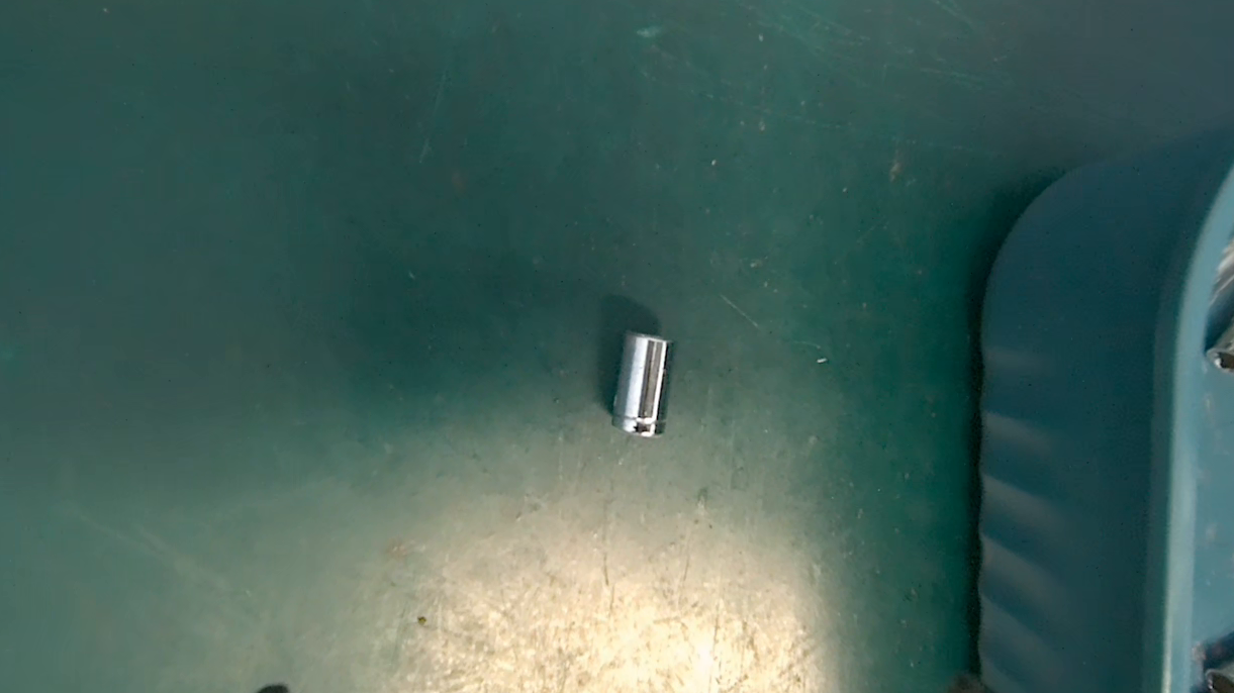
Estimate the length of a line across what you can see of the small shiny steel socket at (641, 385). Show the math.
Actual size ≈ 2.1 cm
Edge pixels: (639, 436), (644, 335)
Size in the image = √((644 − 639)² + (436 − 335)²) = 101 px
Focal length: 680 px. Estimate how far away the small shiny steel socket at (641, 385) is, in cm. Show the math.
Depth = focal length × actual size / size in the image = 680 × 2.1 / 101 = 14.1 cm
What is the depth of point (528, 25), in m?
0.147
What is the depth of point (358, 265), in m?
0.144
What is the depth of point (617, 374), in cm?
15.7
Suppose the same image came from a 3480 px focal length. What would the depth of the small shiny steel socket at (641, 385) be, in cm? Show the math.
Depth = focal length × actual size / size in the image = 3480 × 2.1 / 101 = 72.4 cm
